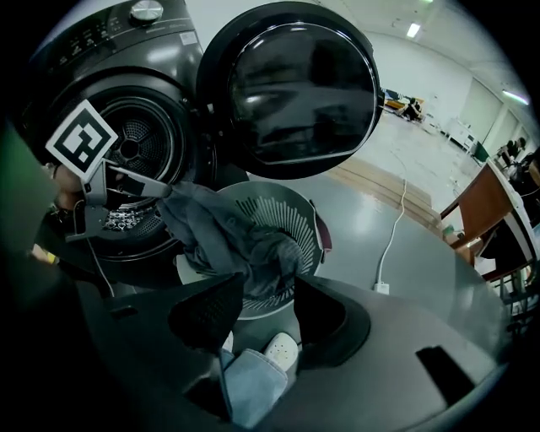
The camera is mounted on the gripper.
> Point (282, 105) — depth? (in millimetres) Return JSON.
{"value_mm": 222}
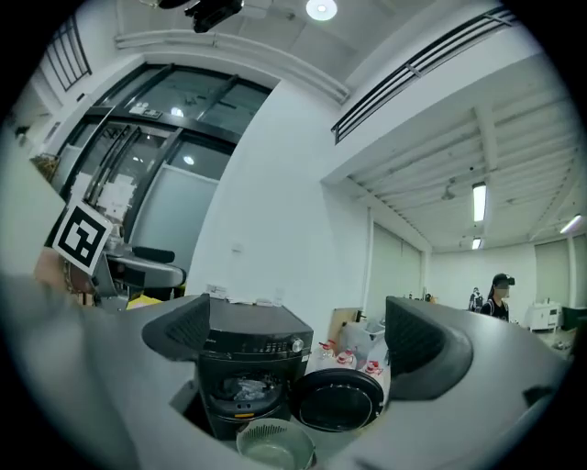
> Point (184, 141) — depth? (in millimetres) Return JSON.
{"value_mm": 1408}
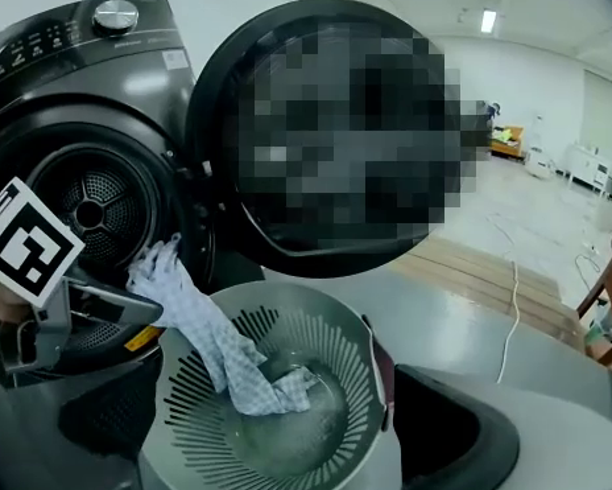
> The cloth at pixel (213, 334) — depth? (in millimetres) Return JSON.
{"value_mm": 304}
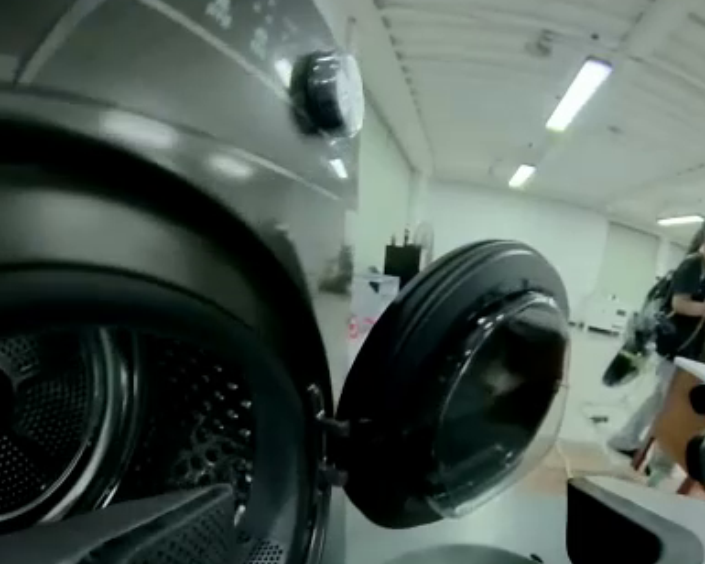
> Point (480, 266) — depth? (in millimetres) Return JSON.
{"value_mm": 270}
